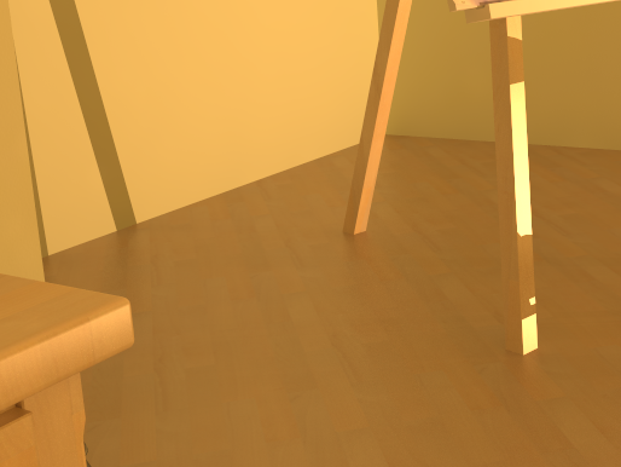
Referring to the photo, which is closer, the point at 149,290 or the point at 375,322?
the point at 375,322

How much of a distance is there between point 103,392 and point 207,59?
5.66ft

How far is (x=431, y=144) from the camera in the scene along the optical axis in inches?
174

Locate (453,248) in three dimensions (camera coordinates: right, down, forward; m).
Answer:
(0.41, 0.04, 3.03)

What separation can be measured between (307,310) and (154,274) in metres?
0.57

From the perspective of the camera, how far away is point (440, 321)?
8.20 feet

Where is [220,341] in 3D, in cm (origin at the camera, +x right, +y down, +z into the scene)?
(-20, 25, 249)

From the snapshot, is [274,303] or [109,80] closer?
[274,303]

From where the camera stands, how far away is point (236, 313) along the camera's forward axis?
8.73 ft

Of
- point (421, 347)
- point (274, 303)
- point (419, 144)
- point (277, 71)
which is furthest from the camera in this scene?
point (419, 144)

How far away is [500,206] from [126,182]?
1564 millimetres

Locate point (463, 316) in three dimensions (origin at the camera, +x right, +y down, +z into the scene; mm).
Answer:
(360, 194, 2520)

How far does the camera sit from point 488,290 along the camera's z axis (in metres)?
2.67

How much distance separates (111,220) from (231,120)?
64 cm

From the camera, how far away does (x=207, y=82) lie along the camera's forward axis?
374 centimetres

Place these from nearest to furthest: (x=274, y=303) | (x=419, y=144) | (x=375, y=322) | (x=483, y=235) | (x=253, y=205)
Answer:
(x=375, y=322) → (x=274, y=303) → (x=483, y=235) → (x=253, y=205) → (x=419, y=144)

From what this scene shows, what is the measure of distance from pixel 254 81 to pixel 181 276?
119 centimetres

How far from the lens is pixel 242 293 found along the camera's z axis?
2.80 meters

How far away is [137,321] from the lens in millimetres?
2670

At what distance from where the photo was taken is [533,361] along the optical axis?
7.35ft

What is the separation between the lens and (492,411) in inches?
80.1

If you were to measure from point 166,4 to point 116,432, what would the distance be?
1838mm

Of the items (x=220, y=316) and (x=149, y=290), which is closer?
(x=220, y=316)
